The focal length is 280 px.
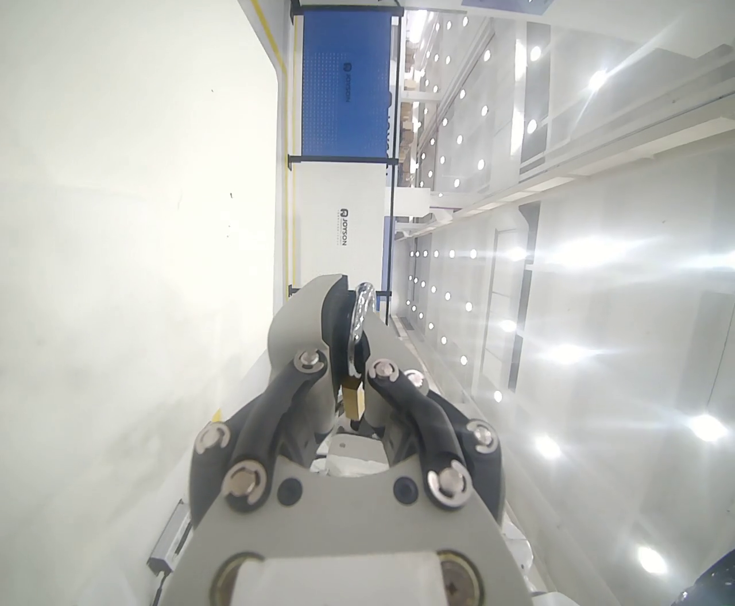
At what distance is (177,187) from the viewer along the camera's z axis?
0.28 metres

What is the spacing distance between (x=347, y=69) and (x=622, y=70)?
8.985 feet

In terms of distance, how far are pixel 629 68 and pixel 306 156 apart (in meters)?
3.30

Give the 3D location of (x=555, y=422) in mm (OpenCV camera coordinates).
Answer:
(2924, 1772, 3914)

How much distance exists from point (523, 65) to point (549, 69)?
594 millimetres

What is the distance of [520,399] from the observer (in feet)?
15.29

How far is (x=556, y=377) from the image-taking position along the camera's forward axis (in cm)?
393.3

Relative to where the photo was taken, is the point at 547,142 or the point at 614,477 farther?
the point at 547,142

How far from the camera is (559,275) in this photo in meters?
3.85

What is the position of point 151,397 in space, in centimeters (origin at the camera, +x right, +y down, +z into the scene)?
(-20.8, 9.6, 26.8)

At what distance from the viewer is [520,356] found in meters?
4.72

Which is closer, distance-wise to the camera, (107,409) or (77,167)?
(77,167)

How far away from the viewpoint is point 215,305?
15.32 inches

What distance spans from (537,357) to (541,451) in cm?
147.9

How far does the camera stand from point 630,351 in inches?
114.35

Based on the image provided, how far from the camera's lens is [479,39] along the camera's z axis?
4453 millimetres

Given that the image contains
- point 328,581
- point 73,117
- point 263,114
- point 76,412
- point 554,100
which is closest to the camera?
point 328,581

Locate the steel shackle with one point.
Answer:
[359, 312]
